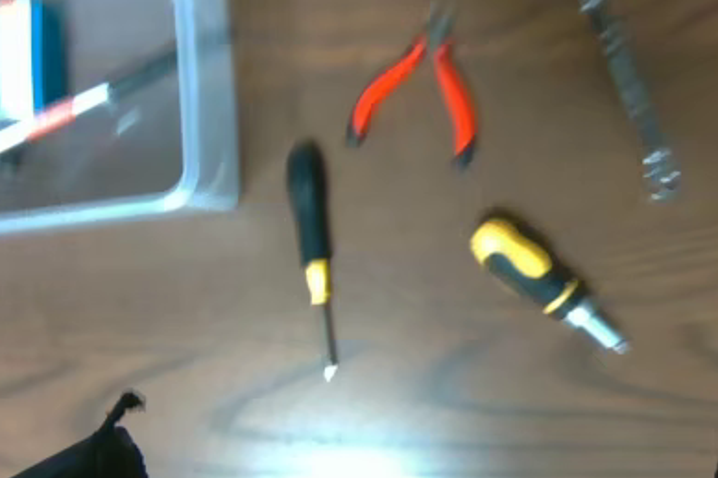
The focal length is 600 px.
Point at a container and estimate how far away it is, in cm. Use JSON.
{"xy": [141, 163], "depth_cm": 40.7}
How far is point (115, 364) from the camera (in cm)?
40.3
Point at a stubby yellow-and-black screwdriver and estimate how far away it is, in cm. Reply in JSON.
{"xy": [514, 257], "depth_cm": 35.9}
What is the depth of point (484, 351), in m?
0.388
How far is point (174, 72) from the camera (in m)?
0.407
